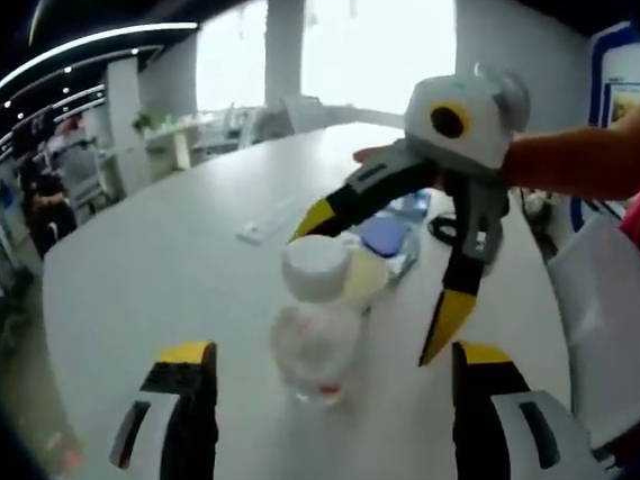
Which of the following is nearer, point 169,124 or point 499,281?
point 499,281

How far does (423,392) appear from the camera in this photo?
7.71 inches

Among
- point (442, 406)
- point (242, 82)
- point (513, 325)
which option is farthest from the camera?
point (242, 82)

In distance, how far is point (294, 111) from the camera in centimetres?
137.4

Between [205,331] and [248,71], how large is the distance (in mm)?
3664

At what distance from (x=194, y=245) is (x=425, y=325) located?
0.41 m

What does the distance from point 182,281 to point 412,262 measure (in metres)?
0.37

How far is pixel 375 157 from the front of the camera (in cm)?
17.6

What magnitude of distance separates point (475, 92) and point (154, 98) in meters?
6.10

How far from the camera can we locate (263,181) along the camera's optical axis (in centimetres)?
66.7

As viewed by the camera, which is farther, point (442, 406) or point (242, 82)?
point (242, 82)

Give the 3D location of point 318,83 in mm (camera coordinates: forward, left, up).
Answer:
(2411, 36, 1866)

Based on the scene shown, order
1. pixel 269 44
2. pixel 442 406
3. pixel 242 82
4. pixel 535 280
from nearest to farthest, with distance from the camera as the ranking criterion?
1. pixel 442 406
2. pixel 535 280
3. pixel 269 44
4. pixel 242 82

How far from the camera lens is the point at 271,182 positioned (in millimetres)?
656

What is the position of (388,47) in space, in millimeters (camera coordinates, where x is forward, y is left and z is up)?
(1830, -687, 2039)

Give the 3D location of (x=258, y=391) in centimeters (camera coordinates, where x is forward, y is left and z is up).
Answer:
(20.2, 6.5, -15.4)

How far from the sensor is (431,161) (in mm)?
151

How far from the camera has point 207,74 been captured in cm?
301.4

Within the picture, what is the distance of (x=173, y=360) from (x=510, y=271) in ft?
1.66

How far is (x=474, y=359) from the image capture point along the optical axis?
78 mm

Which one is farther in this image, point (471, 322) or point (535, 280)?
point (535, 280)

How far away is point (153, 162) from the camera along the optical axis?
2608mm

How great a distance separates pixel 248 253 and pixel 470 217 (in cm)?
34.0
